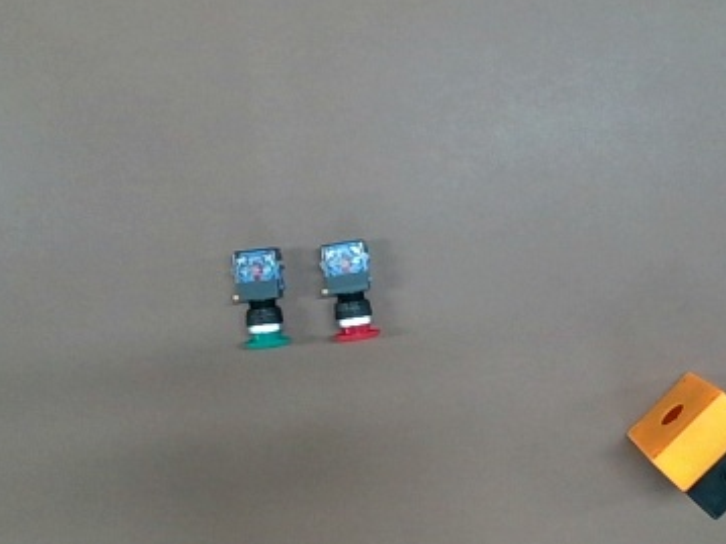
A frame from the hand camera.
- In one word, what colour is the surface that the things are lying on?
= Grey
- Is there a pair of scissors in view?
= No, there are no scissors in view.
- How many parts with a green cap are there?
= There is one part with a green cap.
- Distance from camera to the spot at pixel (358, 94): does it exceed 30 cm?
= Yes.
